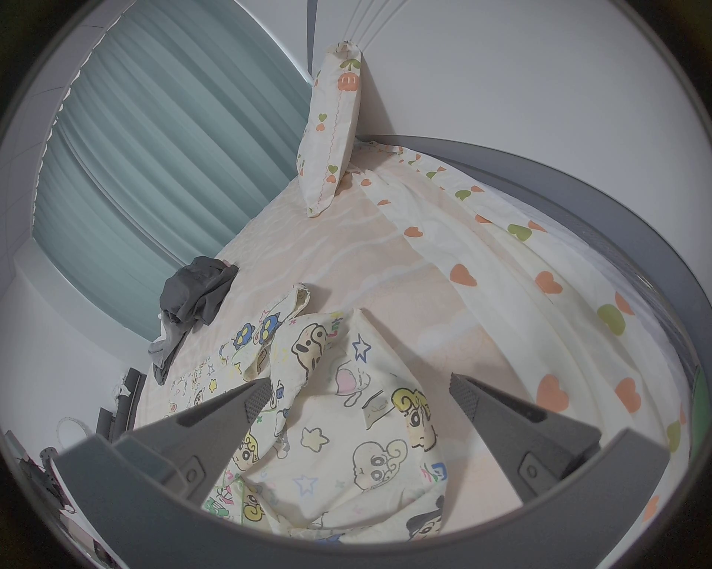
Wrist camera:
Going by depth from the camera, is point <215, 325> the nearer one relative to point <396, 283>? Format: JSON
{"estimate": false}
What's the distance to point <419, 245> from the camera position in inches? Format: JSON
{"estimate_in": 8.1}
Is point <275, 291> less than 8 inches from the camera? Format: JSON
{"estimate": false}
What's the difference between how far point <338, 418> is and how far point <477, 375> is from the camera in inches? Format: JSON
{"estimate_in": 1.0}
